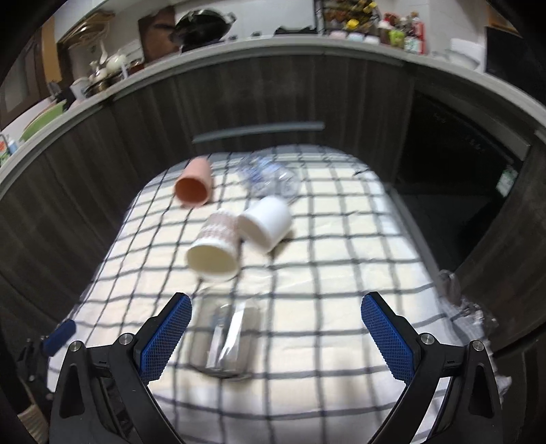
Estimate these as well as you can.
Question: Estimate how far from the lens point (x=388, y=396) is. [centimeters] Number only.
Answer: 16.1

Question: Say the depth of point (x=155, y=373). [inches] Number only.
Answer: 2.5

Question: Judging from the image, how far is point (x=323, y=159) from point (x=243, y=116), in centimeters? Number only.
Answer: 49.6

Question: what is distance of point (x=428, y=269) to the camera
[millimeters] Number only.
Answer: 729

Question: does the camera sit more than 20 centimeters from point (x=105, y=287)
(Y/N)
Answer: Y.

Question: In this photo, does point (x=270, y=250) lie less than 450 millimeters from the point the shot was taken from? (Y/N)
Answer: Y.

